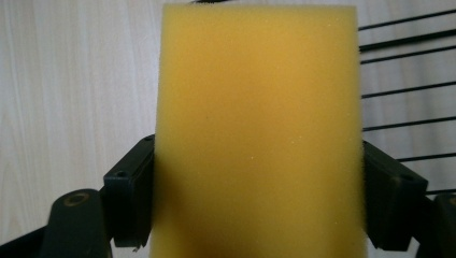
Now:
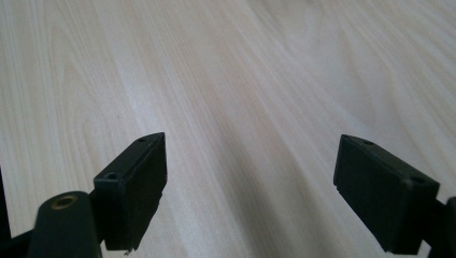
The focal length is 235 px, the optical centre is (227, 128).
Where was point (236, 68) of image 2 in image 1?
out of view
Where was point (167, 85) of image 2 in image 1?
out of view
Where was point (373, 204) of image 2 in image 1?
on the gripper
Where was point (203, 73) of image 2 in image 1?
out of view
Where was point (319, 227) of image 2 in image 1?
out of view
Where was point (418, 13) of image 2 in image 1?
out of view
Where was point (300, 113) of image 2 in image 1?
out of view
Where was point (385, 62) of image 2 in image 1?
out of view
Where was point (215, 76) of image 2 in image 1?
out of view
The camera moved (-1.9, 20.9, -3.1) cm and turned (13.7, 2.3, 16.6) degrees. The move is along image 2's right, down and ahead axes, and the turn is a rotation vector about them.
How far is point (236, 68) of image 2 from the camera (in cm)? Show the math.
Same point in image 1: out of view, so can't triangulate
Estimated depth ~ 16.0 cm
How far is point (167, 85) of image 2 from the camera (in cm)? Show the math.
Same point in image 1: out of view, so can't triangulate
Estimated depth ~ 16.5 cm
